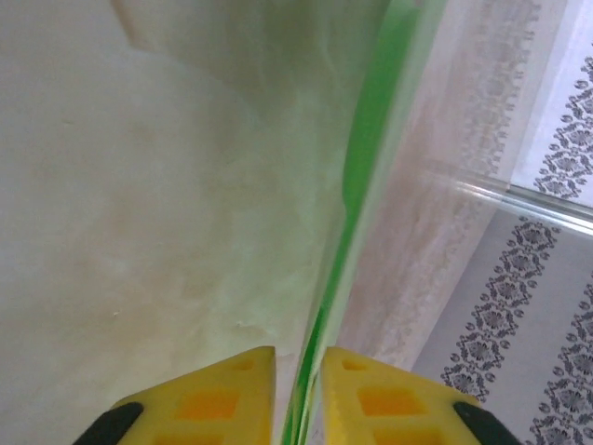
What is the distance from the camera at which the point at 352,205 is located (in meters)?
0.145

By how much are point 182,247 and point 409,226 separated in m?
0.172

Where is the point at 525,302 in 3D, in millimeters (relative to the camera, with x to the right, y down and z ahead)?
(383, 133, 604)

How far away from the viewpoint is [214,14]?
0.065 metres

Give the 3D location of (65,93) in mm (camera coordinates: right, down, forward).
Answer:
(-33, -18, 52)

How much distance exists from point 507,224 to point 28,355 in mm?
768

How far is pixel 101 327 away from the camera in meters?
0.071

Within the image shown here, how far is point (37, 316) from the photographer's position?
60 mm

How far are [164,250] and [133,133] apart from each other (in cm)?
2.6

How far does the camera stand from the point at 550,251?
0.640m

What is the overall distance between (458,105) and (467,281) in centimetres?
51.4

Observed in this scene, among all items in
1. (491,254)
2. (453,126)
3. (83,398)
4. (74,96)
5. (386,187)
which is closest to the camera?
(74,96)

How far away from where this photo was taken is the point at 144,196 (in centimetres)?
6.8

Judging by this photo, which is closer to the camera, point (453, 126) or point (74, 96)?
point (74, 96)

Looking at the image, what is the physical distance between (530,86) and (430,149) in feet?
0.993

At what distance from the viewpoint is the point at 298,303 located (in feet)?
0.458

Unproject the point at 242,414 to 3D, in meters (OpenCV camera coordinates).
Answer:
(-0.009, 0.032, 0.061)

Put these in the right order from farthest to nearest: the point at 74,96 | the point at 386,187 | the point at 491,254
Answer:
the point at 491,254, the point at 386,187, the point at 74,96

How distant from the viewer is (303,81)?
0.092 m

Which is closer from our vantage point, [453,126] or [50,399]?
[50,399]

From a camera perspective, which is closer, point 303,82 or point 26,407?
point 26,407

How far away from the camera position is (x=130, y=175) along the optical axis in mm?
64

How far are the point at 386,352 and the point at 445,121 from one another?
212 mm
